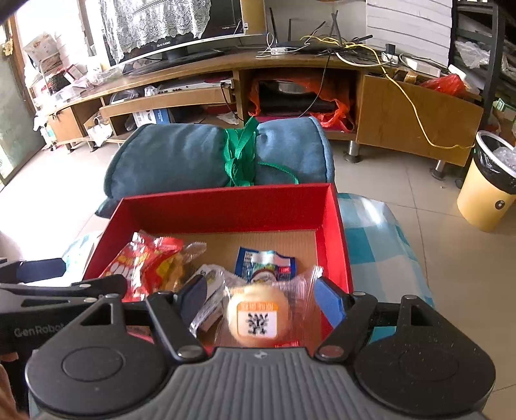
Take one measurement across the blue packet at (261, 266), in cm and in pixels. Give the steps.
Actual size ~ 6.9 cm
Endpoints: (235, 263), (296, 270)
Size in the image = sqrt((296 - 235)**2 + (270 - 263)**2) = 61 px
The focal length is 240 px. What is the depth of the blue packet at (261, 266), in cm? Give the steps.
Distance from the camera = focal length * actual size / size in the image = 240 * 6.9 / 61 = 27.1 cm
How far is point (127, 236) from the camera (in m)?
0.302
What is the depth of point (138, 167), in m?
0.316
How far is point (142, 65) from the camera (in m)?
1.000
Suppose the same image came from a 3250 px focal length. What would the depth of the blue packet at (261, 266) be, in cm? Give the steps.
Distance from the camera = focal length * actual size / size in the image = 3250 * 6.9 / 61 = 367.6 cm
